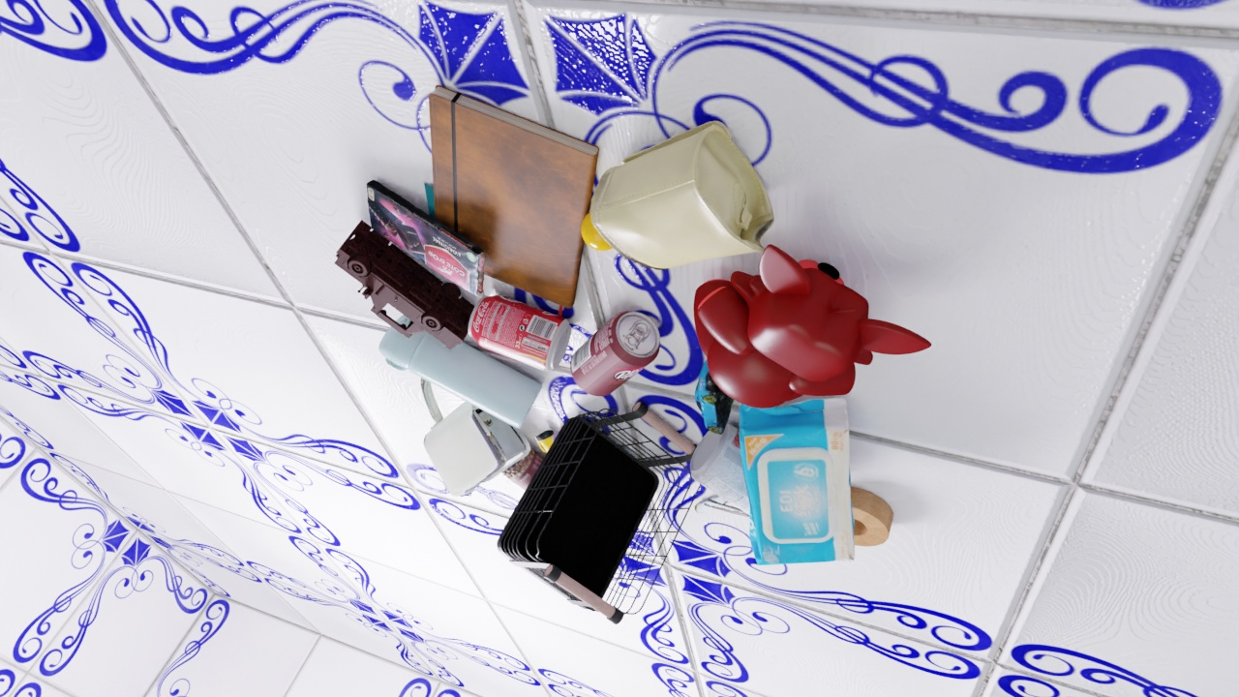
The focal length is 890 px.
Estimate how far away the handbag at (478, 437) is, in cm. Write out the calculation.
Opposite edges: (422, 393), (534, 455)
Physical span parallel to the image plane ≈ 17.9 cm
Apparent span = √((534 - 422)² + (455 - 393)²) = 128 px
Depth = focal length · physical span / apparent span = 890 · 17.9 / 128 = 124.5 cm
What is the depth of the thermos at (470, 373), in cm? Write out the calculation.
Opposite edges: (386, 333), (532, 406)
Physical span parallel to the image plane ≈ 20.8 cm
Apparent span = √((532 - 386)² + (406 - 333)²) = 163 px
Depth = focal length · physical span / apparent span = 890 · 20.8 / 163 = 113.6 cm
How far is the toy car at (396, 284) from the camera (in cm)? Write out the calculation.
Opposite edges: (339, 248), (467, 335)
Physical span parallel to the image plane ≈ 17.9 cm
Apparent span = √((467 - 339)² + (335 - 248)²) = 155 px
Depth = focal length · physical span / apparent span = 890 · 17.9 / 155 = 102.8 cm
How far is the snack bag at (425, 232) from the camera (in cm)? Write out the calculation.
Opposite edges: (367, 200), (483, 279)
Physical span parallel to the image plane ≈ 15.1 cm
Apparent span = √((483 - 367)² + (279 - 200)²) = 140 px
Depth = focal length · physical span / apparent span = 890 · 15.1 / 140 = 96.0 cm
